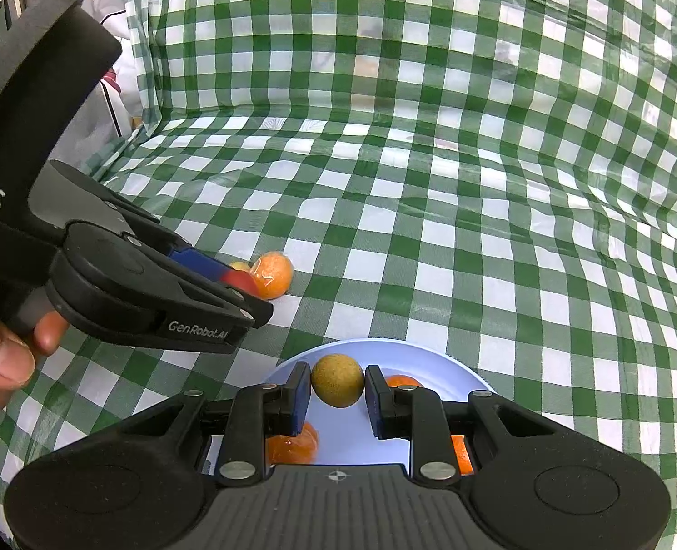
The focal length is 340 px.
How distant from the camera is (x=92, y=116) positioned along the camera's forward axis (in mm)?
356

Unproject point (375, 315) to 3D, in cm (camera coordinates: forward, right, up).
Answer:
(26.7, 3.0, -3.2)

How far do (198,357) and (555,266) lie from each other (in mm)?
342

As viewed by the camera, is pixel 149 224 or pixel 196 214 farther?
pixel 196 214

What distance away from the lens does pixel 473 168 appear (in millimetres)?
382

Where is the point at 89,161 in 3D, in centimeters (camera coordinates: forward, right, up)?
(37.2, -35.6, 16.8)

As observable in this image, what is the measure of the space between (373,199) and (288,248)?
107mm

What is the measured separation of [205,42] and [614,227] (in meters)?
0.632

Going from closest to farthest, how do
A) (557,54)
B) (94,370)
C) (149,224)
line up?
(149,224)
(94,370)
(557,54)

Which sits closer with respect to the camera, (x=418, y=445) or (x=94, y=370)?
(x=418, y=445)

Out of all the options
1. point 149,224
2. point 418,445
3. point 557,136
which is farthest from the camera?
point 557,136

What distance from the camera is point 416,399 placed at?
0.295ft

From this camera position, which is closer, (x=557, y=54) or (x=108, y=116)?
(x=557, y=54)

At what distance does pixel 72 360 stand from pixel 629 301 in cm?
56.2

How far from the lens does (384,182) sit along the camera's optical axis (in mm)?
374

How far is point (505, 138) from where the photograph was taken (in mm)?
415

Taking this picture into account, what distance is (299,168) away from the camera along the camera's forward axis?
1.264 feet

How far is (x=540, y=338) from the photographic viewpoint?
254 mm

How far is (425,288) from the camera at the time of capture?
0.925 ft

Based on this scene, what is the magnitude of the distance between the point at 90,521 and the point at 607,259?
45.8cm

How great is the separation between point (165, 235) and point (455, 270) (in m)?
0.237

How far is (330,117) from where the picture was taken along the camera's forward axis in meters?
0.456

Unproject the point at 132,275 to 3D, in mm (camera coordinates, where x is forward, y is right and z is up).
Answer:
(89, -62, 1)
